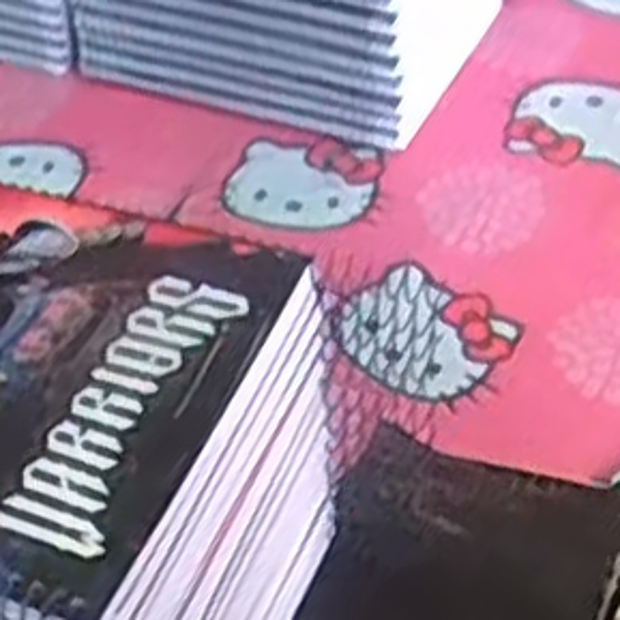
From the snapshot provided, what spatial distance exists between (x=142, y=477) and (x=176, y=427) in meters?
0.021

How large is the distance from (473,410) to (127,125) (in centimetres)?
28.3

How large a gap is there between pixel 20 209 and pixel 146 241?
0.048 metres

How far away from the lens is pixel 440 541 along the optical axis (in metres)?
0.563

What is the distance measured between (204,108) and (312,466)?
33.8 cm

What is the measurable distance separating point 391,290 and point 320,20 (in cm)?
14.6

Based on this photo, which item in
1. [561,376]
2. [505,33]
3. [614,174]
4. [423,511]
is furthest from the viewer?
[505,33]

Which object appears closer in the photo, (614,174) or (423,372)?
(423,372)

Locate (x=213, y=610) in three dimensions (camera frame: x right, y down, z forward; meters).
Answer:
(-0.031, 0.098, 0.442)

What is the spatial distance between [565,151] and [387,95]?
10.3cm

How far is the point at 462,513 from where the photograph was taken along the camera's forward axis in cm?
57.3

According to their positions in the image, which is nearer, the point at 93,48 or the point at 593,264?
the point at 593,264

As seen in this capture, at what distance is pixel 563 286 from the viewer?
26.20 inches

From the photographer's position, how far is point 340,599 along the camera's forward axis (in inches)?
21.22

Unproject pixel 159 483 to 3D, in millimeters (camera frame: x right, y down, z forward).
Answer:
(-42, 49, 379)

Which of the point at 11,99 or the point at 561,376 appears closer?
the point at 561,376

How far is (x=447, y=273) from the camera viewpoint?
0.680 meters

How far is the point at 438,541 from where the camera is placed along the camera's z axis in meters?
0.563

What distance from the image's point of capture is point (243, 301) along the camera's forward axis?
426 millimetres

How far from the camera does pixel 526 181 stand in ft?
2.393

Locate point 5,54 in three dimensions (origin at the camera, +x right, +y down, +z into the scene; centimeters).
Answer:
(-18.6, -15.6, 82.8)

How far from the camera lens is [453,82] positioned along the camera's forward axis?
2.628 feet

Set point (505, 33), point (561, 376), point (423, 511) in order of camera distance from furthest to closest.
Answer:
point (505, 33) → point (561, 376) → point (423, 511)
